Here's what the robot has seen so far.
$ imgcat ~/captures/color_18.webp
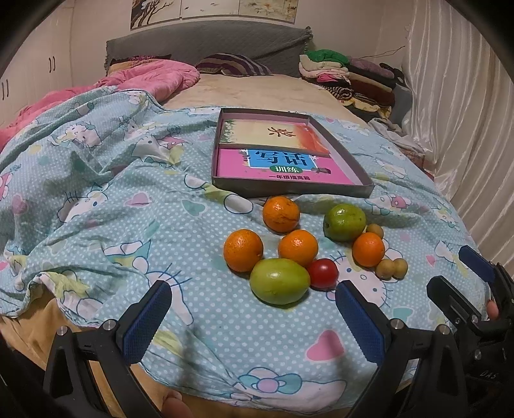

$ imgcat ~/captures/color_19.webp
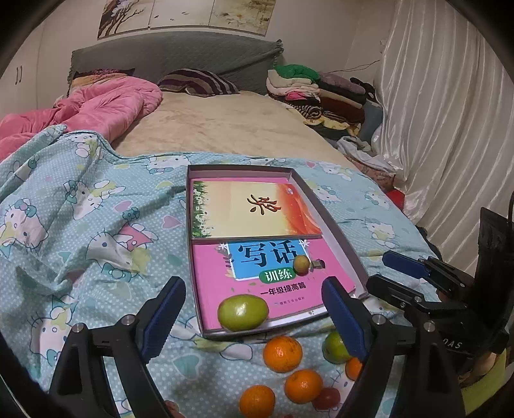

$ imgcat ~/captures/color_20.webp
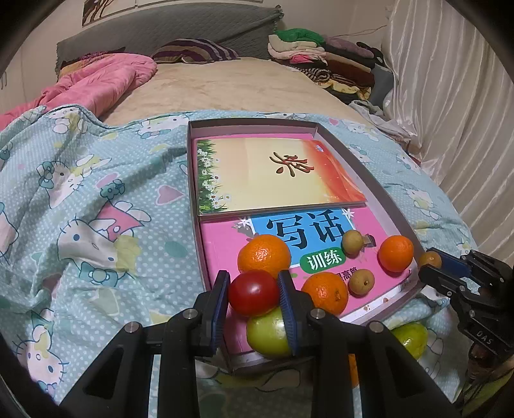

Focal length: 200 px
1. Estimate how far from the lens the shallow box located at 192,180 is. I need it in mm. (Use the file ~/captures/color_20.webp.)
about 185 mm
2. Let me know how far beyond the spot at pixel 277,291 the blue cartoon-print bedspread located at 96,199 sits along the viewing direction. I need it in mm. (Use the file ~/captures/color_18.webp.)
about 59 mm
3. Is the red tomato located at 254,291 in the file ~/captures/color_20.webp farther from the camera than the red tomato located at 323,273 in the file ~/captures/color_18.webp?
no
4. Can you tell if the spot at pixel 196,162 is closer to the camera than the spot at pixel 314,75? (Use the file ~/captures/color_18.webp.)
yes
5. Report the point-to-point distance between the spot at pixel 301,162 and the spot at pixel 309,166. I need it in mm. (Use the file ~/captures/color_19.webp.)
about 30 mm
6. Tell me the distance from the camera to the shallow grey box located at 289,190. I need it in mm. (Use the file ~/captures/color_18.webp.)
about 228 mm
